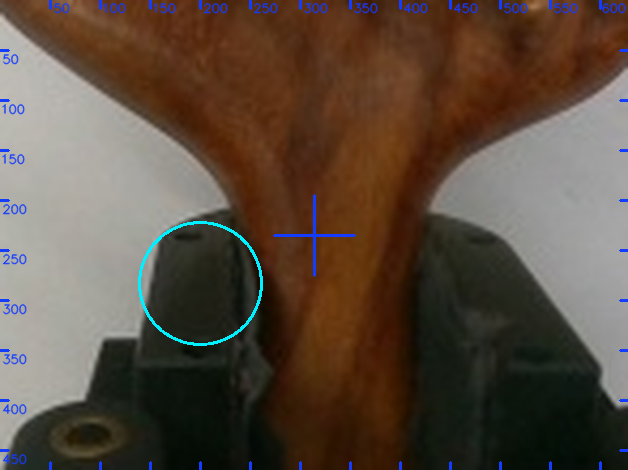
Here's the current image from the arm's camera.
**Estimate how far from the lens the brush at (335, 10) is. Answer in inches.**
About 3.3 in.

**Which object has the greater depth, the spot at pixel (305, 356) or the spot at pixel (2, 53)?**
The spot at pixel (2, 53).

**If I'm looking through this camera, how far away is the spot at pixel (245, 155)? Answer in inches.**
About 3.2 in.

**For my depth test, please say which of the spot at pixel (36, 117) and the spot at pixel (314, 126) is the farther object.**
The spot at pixel (36, 117).

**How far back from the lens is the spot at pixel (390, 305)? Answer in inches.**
About 3.3 in.

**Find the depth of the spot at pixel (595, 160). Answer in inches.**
About 8.4 in.

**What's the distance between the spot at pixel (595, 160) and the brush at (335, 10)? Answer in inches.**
About 5.6 in.

